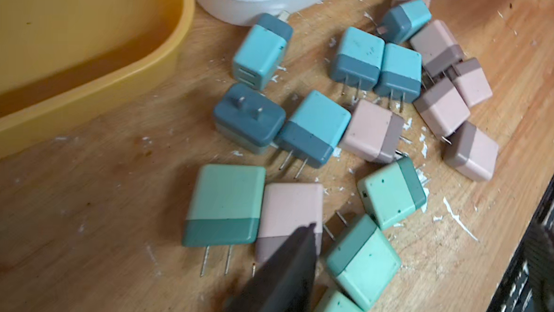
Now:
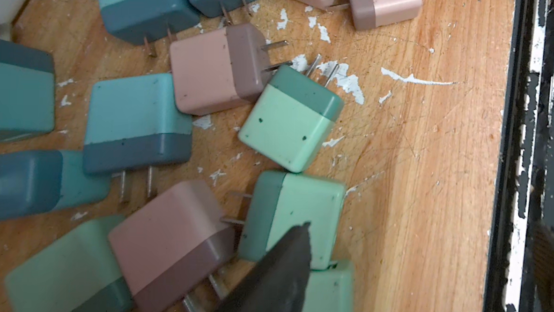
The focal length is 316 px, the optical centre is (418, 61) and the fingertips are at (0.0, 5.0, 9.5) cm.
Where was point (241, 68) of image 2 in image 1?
[387, 142]
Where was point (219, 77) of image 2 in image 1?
[376, 138]
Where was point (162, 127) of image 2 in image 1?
[332, 143]
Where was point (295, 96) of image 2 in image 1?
[407, 181]
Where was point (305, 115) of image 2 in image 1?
[405, 196]
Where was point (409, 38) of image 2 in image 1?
[467, 190]
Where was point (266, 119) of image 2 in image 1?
[385, 182]
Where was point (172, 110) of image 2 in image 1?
[339, 136]
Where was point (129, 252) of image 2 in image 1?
[275, 206]
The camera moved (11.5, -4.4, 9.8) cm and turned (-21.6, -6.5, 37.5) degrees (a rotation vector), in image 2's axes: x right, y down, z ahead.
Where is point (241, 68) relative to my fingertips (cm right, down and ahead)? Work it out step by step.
Match in image 1: (387, 142)
Lens distortion: small
With the camera's turn undone = (387, 142) rotated by (21.6, 6.5, -37.5) degrees = (438, 20)
Disparity in x = 438 − 241 = 197 px
Pixels from centre = 438 − 418 = 20 px
Depth = (focal length × move right − pixels from centre × move ahead) ÷ disparity = (316 × 11.5 − 20 × 9.8) ÷ 197 = (3634 − 196) ÷ 197 = 3438 ÷ 197 = 17.5 cm
Right of the camera = (x − centre x) × depth ÷ focal length = (241 − 418) × 17.5 ÷ 316 = -9.8 cm
Down from the camera = (y − centre y) × depth ÷ focal length = (68 − 61) × 17.5 ÷ 316 = 0.4 cm
From the fingertips = (right, down, depth) − fingertips = (-9.8, 0.4, 17.5) − (0.0, 5.0, 9.5) = (-9.8, -4.6, 8.0) cm
Between the fingers? no
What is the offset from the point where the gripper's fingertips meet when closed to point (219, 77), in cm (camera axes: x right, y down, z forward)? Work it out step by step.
Match in image 1: (376, 138)
Lens distortion: small
With the camera's turn undone = (376, 138) rotated by (21.6, 6.5, -37.5) degrees = (427, 23)
Disparity in x = 427 − 219 = 208 px
Pixels from centre = 427 − 418 = 9 px
Depth = (focal length × move right − pixels from centre × move ahead) ÷ disparity = (316 × 11.5 − 9 × 9.8) ÷ 208 = (3634 − 88.2) ÷ 208 = 3545.8 ÷ 208 = 17.0 cm
Right of the camera = (x − centre x) × depth ÷ focal length = (219 − 418) × 17.0 ÷ 316 = -10.7 cm
Down from the camera = (y − centre y) × depth ÷ focal length = (77 − 61) × 17.0 ÷ 316 = 0.9 cm
From the fingertips = (right, down, depth) − fingertips = (-10.7, 0.9, 17.0) − (0.0, 5.0, 9.5) = (-10.7, -4.1, 7.5) cm
Between the fingers? no
